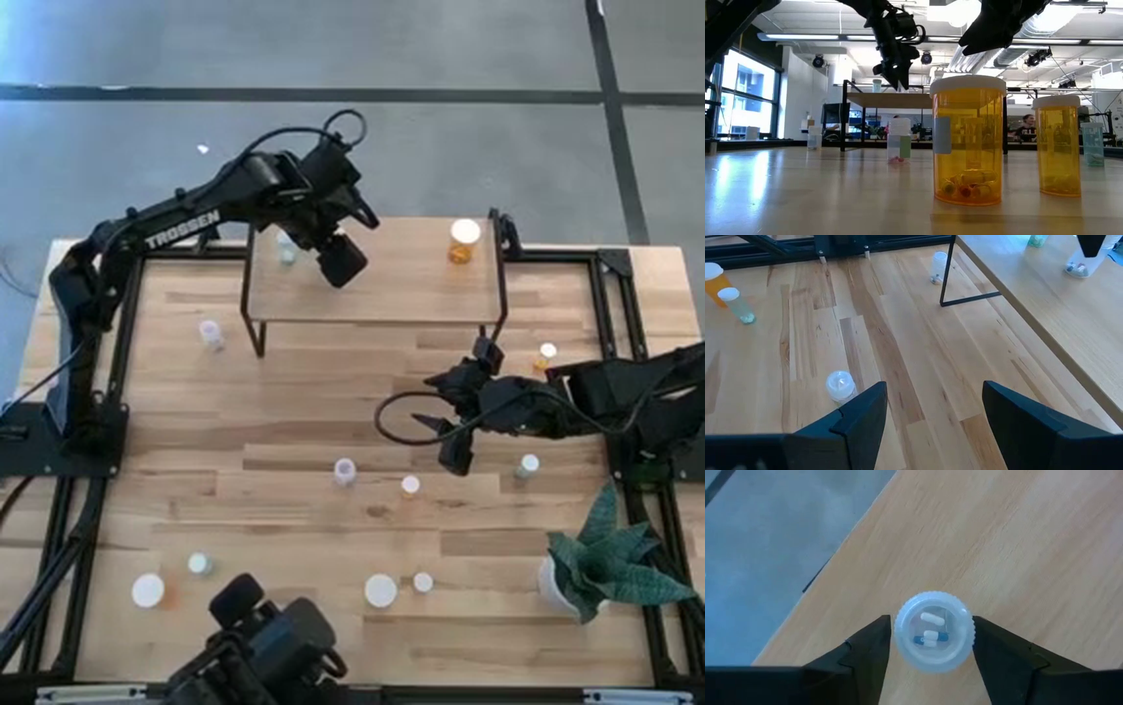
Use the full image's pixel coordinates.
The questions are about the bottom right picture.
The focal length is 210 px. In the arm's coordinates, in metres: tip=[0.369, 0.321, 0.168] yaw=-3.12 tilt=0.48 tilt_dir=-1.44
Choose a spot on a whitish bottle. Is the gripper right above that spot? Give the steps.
Whitish bottle: at (934, 631)
Going straight down, the gripper lands at: (935, 626)
Error right in the picture ≈ -0.001 m
Error up in the picture ≈ -0.001 m
Picture right, in the arm's axes = (cos(yaw), sin(yaw)) = (cos(-3.12), sin(-3.12)) = (-1.000, -0.022)
Picture up, in the arm's axes = (-sin(yaw), cos(yaw)) = (0.022, -1.000)
Move = error right × picture right + error up × picture up = -0.001 × (-1.000, -0.022) + (-0.001) × (0.022, -1.000) = (0.001, 0.001) m
New position = tip + move = (0.369, 0.321) + (0.001, 0.001) = (0.370, 0.322) m
Length of the move = √(0.001² + 0.001²) = 0.001 m
Lined up (within 0.02 m)? 0.001 < 0.02, so yes
